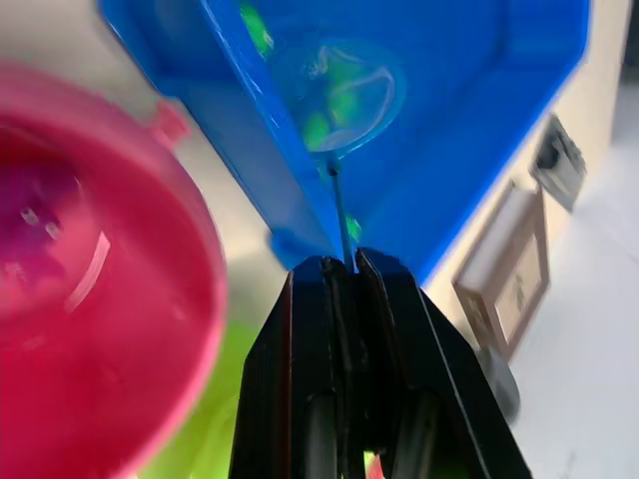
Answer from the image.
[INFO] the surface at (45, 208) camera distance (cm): 14
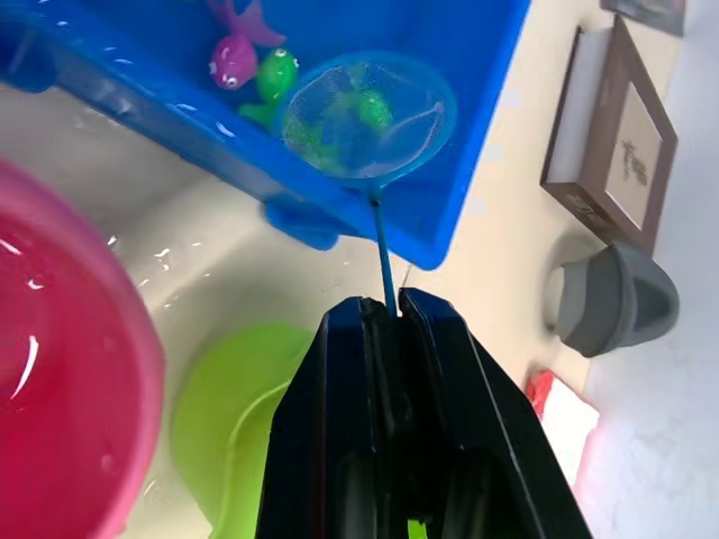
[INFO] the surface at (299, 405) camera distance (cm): 6
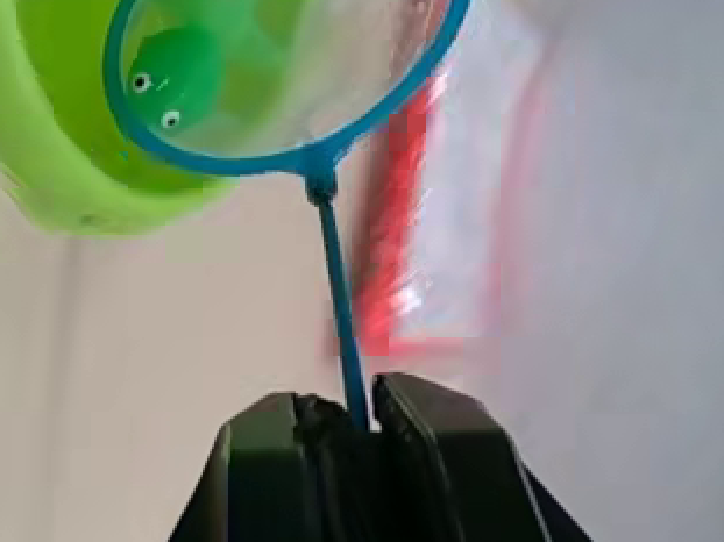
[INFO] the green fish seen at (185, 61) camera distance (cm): 19
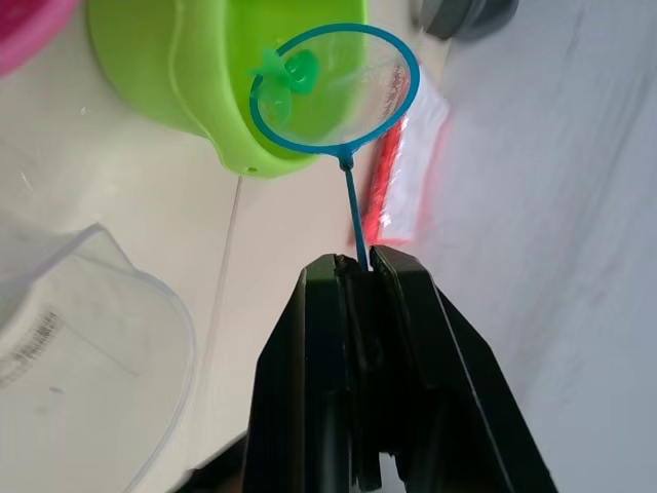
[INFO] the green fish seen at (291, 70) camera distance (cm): 17
